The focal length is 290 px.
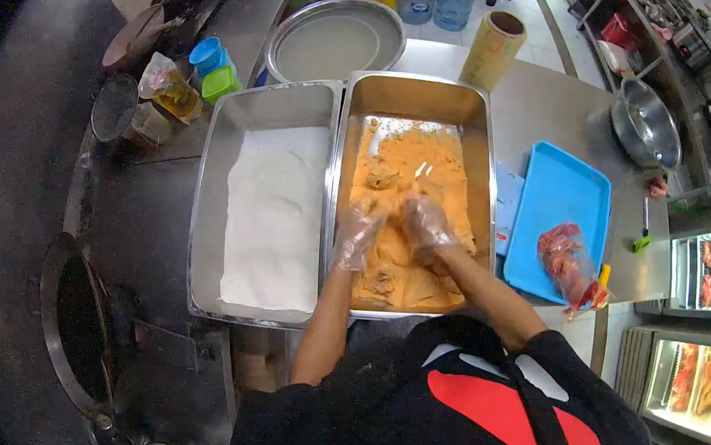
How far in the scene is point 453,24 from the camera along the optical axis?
5.038ft

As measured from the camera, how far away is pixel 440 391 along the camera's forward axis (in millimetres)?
234

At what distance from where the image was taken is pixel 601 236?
0.579 metres

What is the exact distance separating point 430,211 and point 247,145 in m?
0.498

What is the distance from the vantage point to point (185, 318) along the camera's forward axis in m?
0.543

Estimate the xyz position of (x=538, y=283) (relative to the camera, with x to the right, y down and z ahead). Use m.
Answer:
(0.438, 0.144, 0.583)

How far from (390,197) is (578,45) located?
2.313m

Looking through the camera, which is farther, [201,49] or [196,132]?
[196,132]

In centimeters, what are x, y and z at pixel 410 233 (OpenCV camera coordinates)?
(10.1, 2.0, 52.7)

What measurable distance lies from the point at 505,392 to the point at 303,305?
0.480 m

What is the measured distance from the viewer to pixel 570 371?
24.2 cm

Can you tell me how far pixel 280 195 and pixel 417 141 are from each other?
362mm

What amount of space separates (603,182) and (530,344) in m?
0.604

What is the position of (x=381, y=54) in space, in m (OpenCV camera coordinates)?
(0.053, -0.429, 0.644)

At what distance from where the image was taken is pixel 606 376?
1.079m

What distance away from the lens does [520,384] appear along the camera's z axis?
8.35 inches

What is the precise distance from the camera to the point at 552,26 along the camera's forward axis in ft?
4.897

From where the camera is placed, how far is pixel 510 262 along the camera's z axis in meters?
0.595

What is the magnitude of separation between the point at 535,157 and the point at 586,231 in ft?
0.823
